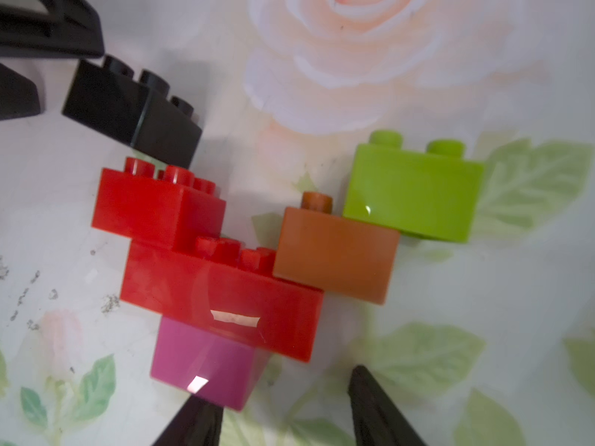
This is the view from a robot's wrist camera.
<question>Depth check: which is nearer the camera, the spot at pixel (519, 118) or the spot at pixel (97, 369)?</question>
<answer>The spot at pixel (519, 118)</answer>
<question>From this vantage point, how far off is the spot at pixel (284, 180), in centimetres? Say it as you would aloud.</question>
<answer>Ten centimetres</answer>
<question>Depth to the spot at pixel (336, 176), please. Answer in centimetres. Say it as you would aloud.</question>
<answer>Ten centimetres</answer>
